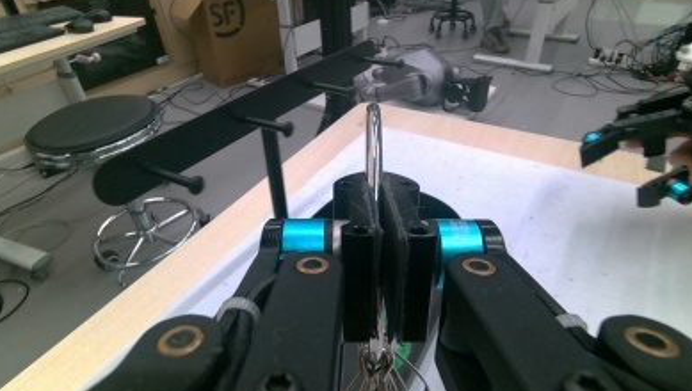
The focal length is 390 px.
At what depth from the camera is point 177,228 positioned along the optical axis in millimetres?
1341

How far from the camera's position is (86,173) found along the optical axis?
5.568 feet

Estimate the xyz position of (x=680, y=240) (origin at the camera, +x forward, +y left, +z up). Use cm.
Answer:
(39.1, -33.5, -4.6)

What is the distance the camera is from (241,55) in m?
2.414

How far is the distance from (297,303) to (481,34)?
3378mm

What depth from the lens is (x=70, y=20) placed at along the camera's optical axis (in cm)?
130.1

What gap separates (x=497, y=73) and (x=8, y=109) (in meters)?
2.452

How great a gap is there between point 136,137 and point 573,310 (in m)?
0.944

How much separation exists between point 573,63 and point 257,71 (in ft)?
6.801

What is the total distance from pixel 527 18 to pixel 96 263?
3.232 meters

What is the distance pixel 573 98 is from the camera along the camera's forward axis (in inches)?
83.68

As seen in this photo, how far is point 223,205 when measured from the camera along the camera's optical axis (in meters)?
1.512

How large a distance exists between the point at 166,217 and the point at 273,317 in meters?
1.463

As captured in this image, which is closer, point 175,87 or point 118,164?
point 118,164

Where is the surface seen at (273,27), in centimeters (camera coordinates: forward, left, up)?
(246.2, 46.6, 107.0)

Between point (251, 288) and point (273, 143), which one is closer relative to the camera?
point (251, 288)

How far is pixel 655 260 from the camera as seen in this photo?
1.215 ft

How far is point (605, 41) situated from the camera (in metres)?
2.734

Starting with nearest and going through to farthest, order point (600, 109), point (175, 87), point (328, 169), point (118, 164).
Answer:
point (118, 164), point (328, 169), point (600, 109), point (175, 87)

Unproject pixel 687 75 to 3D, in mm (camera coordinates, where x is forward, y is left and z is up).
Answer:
(338, -293, 103)

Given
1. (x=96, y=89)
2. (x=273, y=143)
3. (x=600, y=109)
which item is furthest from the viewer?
(x=96, y=89)

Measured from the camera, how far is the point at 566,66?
8.201 ft

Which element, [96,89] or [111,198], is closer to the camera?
[111,198]
